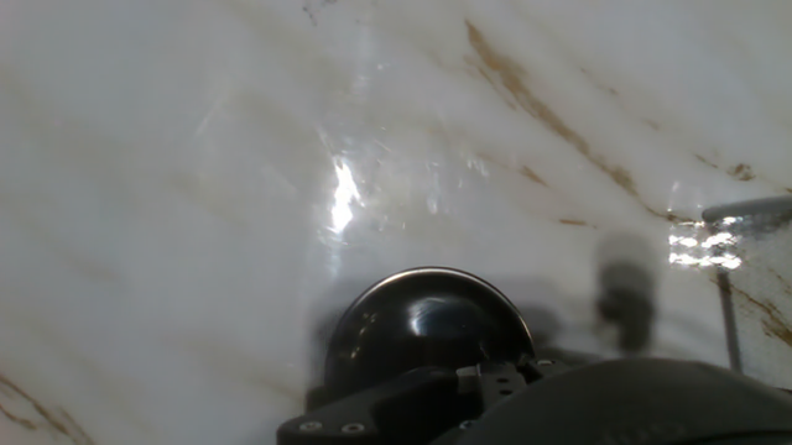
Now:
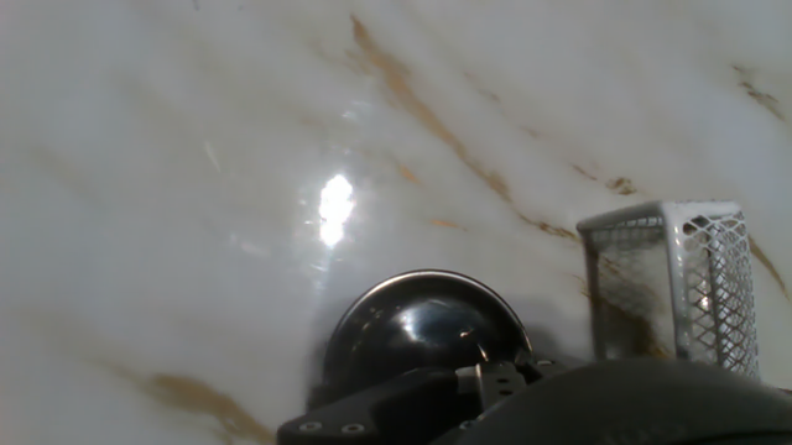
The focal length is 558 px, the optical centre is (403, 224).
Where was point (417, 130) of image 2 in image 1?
[539, 130]
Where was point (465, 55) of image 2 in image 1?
[580, 50]
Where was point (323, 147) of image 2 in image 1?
[448, 154]
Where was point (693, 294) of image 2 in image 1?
out of view
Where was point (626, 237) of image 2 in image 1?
[750, 223]
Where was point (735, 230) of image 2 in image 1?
out of view
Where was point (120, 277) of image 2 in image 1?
[267, 296]
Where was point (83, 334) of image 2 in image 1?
[237, 353]
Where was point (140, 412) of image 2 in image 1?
hidden
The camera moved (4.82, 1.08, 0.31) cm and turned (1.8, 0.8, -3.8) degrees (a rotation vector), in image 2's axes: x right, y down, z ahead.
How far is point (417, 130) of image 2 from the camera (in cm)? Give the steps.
Same point in image 1: (539, 130)
Lens distortion: small
Corrected for the turn = (539, 130) rotated by (-1.8, -0.8, 3.8) degrees = (535, 157)
Shift in x = 535 − 417 = 118 px
Pixels from centre = 535 − 403 = 132 px
Depth = (focal length × move right − pixels from centre × move ahead) / shift = (558 × 4.82 − 132 × 0.31) / 118 = (2689.56 − 40.92) / 118 = 2648.64 / 118 = 22.4 cm
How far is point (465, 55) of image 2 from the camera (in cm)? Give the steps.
Same point in image 1: (580, 50)
Lens distortion: small
Corrected for the turn = (580, 50) rotated by (-1.8, -0.8, 3.8) degrees = (580, 81)
Shift in x = 580 − 465 = 115 px
Pixels from centre = 580 − 403 = 177 px
Depth = (focal length × move right − pixels from centre × move ahead) / shift = (558 × 4.82 − 177 × 0.31) / 115 = (2689.56 − 54.87) / 115 = 2634.69 / 115 = 22.9 cm
